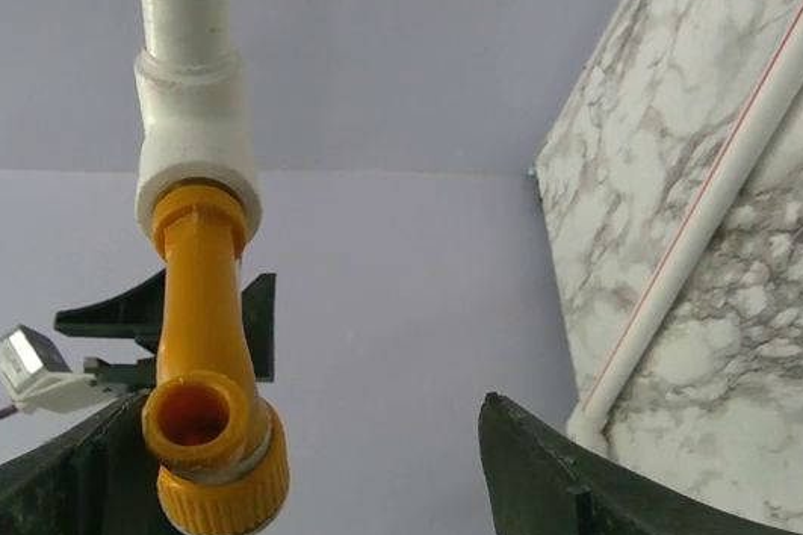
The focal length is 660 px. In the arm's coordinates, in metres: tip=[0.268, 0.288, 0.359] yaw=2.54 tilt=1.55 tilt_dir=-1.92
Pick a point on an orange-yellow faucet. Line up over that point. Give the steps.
Orange-yellow faucet: at (212, 426)
Going straight down, the gripper lands: right of the picture
Gap right in the picture ≈ 0.011 m (as if seen from straight overhead; perspective puts the point's pixel left of the landing spot)
Gap up in the picture ≈ -0.007 m
Picture right, in the arm's axes = (cos(yaw), sin(yaw)) = (cos(2.54), sin(2.54)) = (-0.824, 0.566)
Picture up, in the arm's axes = (-sin(yaw), cos(yaw)) = (-0.566, -0.824)
Move = gap right · picture right + gap up · picture up = 0.011 · (-0.824, 0.566) + (-0.007) · (-0.566, -0.824) = (-0.005, 0.012) m
Target = tip + move = (0.268, 0.288) + (-0.005, 0.012) = (0.263, 0.300) m
Length of the move = √((-0.005)² + 0.012²) = 0.013 m
Lined up before moving (within 0.02 m)? 0.013 < 0.02, so yes
